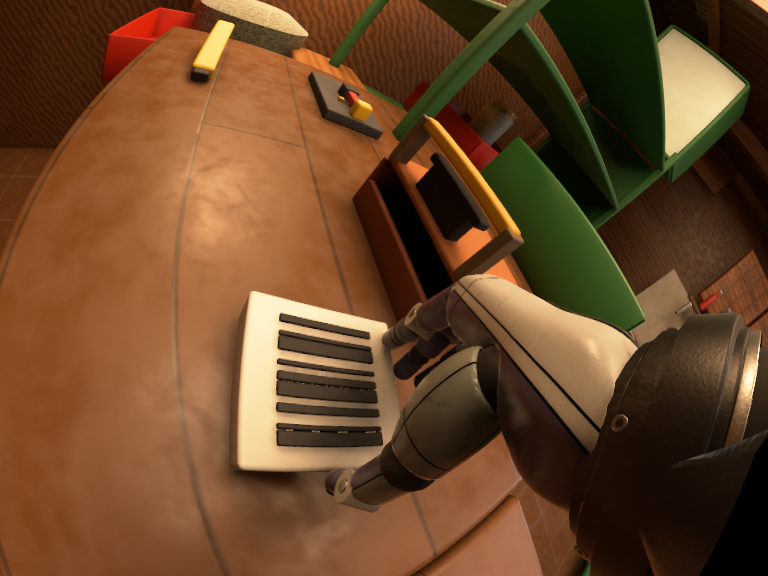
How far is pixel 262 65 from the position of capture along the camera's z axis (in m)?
0.434

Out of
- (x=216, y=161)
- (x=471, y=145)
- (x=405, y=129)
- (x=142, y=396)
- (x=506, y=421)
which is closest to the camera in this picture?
(x=506, y=421)

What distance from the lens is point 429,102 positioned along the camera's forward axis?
0.504 meters

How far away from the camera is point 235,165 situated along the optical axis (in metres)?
0.255

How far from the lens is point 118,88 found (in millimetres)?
197

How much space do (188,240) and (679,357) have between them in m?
0.252

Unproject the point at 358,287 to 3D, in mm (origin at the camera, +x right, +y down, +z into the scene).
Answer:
(-23, 0, 268)

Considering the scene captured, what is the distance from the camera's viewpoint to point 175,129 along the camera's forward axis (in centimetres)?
22.7

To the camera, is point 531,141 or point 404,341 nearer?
point 404,341

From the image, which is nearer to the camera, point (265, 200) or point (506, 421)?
point (506, 421)

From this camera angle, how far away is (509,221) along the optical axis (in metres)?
0.189

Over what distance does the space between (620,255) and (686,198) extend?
1.073 m

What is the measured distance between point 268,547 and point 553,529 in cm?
252.1

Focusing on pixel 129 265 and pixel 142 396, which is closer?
pixel 142 396

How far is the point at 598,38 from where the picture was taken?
606mm

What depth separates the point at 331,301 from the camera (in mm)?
240

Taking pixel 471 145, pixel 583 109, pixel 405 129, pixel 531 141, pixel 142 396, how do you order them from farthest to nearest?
1. pixel 531 141
2. pixel 583 109
3. pixel 471 145
4. pixel 405 129
5. pixel 142 396

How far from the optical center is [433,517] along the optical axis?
6.99 inches

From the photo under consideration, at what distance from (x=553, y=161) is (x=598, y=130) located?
378 millimetres

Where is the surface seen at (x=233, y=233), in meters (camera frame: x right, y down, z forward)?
(-0.120, -0.044, 0.215)

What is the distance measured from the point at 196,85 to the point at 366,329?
40.2cm

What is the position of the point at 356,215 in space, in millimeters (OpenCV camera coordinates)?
(-31, -82, 328)

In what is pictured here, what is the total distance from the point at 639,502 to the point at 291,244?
26.1 cm
